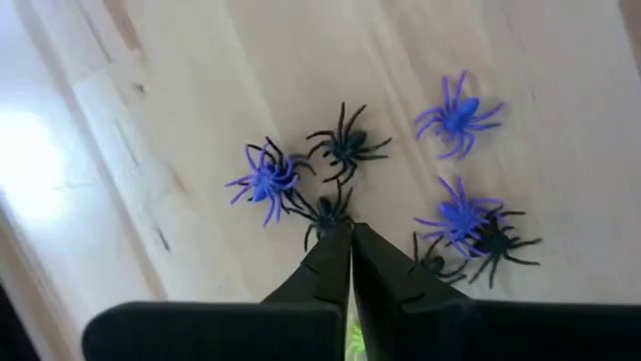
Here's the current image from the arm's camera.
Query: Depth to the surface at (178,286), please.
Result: 0.161 m
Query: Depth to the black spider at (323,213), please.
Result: 0.142 m
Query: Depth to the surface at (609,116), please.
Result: 0.119 m
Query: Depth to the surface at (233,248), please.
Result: 0.153 m
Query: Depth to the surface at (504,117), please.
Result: 0.125 m
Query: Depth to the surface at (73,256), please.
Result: 0.170 m
